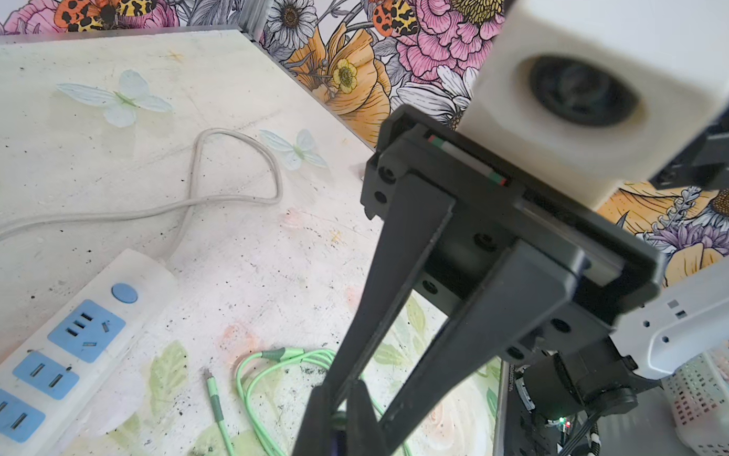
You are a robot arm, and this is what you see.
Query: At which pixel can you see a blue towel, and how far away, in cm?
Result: I don't see a blue towel.
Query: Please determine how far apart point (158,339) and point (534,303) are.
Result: Roughly 29.6 cm
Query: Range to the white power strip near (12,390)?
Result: Roughly 20.5 cm
